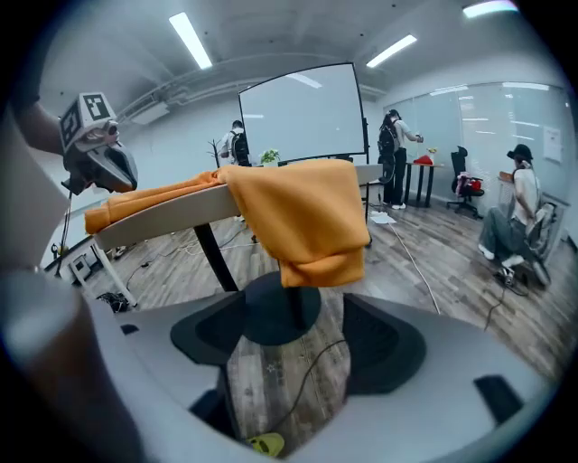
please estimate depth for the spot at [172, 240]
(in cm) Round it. I'd estimate 204 centimetres.
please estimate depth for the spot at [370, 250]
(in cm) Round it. I'd estimate 114 centimetres.
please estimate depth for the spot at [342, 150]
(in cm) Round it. I'd estimate 111 centimetres.
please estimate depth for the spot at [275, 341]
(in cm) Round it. I'd estimate 58 centimetres.
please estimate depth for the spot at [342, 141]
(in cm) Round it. I'd estimate 107 centimetres.
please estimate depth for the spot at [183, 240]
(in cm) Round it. I'd estimate 197 centimetres.
